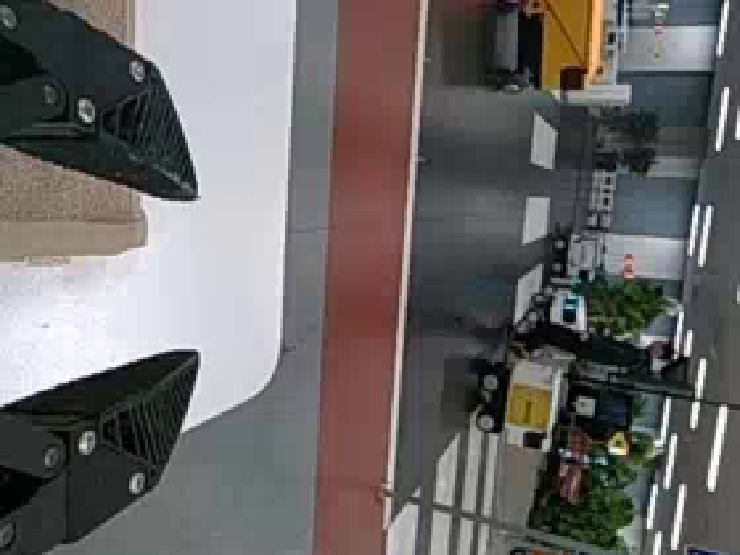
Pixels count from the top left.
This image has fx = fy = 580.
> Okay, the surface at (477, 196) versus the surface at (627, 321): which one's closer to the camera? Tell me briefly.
Closer: the surface at (477, 196)
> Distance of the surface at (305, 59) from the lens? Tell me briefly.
Roughly 2.08 m.
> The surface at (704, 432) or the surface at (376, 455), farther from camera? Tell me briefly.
The surface at (704, 432) sits farther back.
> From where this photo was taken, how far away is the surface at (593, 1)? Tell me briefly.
I'd say 4.00 m.
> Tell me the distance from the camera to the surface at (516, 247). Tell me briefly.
I'd estimate 6.22 m.
